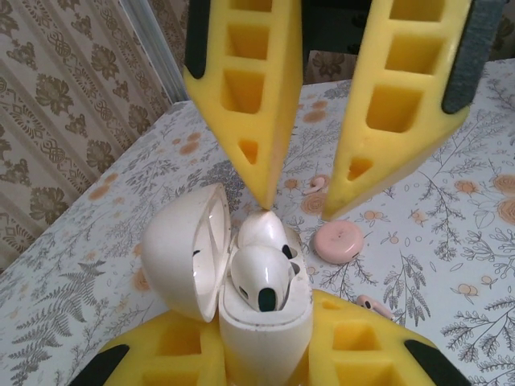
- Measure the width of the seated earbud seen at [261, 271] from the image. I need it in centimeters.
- 1.3 centimeters
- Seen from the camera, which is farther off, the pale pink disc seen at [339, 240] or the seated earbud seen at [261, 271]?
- the pale pink disc
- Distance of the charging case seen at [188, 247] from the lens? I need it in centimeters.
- 6.0 centimeters
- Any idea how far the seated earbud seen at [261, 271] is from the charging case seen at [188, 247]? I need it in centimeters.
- 1.5 centimeters
